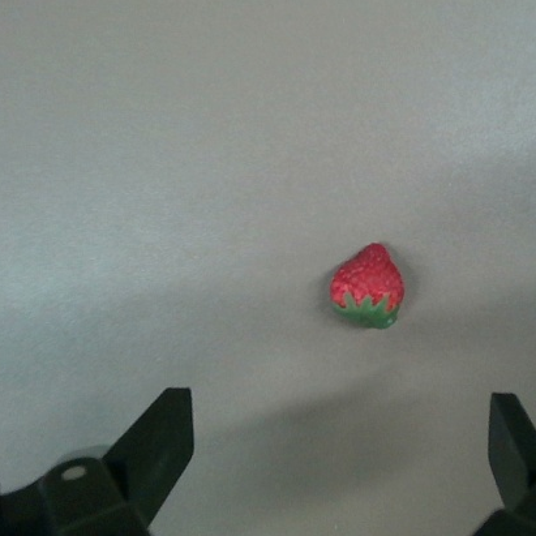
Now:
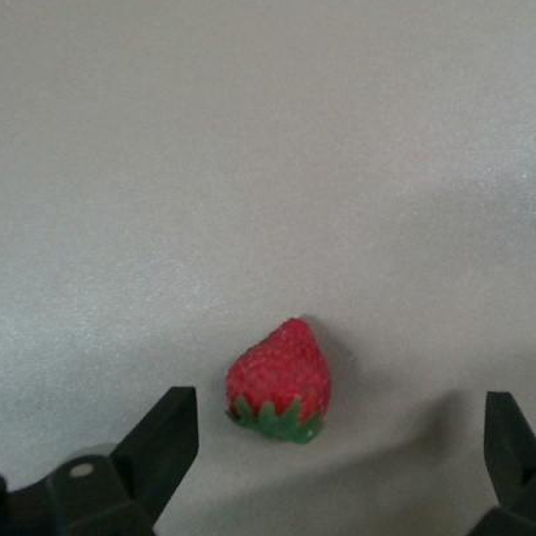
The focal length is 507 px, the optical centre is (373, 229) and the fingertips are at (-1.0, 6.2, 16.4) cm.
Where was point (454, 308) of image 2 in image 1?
[489, 242]
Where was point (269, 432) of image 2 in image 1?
[365, 317]
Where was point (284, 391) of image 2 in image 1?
[377, 290]
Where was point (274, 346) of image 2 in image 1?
[367, 260]
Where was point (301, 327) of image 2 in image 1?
[382, 249]
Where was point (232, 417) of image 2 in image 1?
[338, 307]
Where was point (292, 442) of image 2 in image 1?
[376, 328]
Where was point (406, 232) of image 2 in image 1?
[456, 185]
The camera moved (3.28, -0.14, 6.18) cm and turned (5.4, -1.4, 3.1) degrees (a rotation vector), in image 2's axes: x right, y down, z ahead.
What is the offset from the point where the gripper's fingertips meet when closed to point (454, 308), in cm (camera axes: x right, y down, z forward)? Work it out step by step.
In image 1: (489, 242)
Lens distortion: small
Corrected for the turn = (489, 242) rotated by (-5.4, 1.4, -3.1) degrees = (505, 284)
Shift in x = 505 - 454 = 51 px
Pixels from centre = 505 - 373 = 132 px
Depth = (focal length * move right - pixels from centre * move ahead) / shift = (507 * 3.28 - 132 * 6.18) / 51 = (1662.96 - 815.76) / 51 = 847.2 / 51 = 16.6 cm
Right of the camera = (x - centre x) * depth / focal length = (454 - 373) * 16.6 / 507 = 2.7 cm
Down from the camera = (y - centre y) * depth / focal length = (308 - 229) * 16.6 / 507 = 2.6 cm
From the fingertips = (right, down, depth) - fingertips = (2.7, 2.6, 16.6) - (-1.0, 6.2, 16.4) = (3.7, -3.6, 0.2) cm
Would closing now pinch that exact spot? no
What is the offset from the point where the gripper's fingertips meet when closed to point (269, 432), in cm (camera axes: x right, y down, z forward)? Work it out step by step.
In image 1: (365, 317)
Lens distortion: small
Corrected for the turn = (365, 317) rotated by (-5.4, 1.4, -3.1) degrees = (384, 367)
Shift in x = 384 - 269 = 115 px
Pixels from centre = 384 - 373 = 11 px
Depth = (focal length * move right - pixels from centre * move ahead) / shift = (507 * 3.28 - 11 * 6.18) / 115 = (1662.96 - 67.98) / 115 = 1594.98 / 115 = 13.9 cm
Right of the camera = (x - centre x) * depth / focal length = (269 - 373) * 13.9 / 507 = -2.9 cm
Down from the camera = (y - centre y) * depth / focal length = (432 - 229) * 13.9 / 507 = 5.6 cm
From the fingertips = (right, down, depth) - fingertips = (-2.9, 5.6, 13.9) - (-1.0, 6.2, 16.4) = (-1.9, -0.6, -2.5) cm
Would closing now pinch that exact spot? maybe
